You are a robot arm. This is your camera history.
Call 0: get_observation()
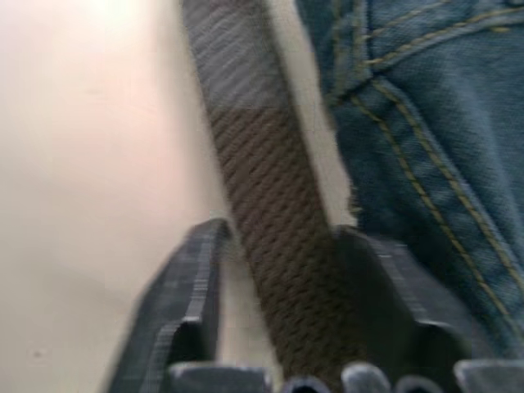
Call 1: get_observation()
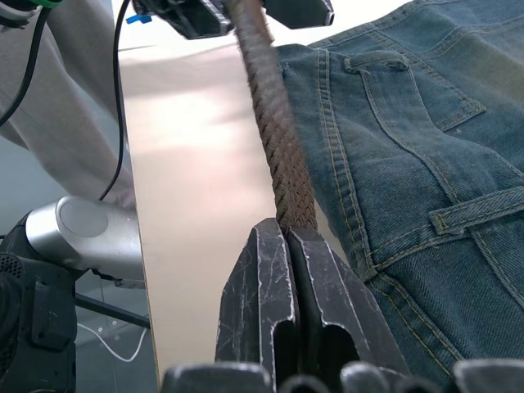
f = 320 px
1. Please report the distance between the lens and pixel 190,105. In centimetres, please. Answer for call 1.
~29.3 centimeters.
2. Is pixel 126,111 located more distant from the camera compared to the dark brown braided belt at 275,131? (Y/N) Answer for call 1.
Y.
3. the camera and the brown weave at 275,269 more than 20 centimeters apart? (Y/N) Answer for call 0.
N.
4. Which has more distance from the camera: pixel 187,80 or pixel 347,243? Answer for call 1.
Pixel 187,80.
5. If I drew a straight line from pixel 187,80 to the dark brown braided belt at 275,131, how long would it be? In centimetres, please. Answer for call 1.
~24.7 centimeters.
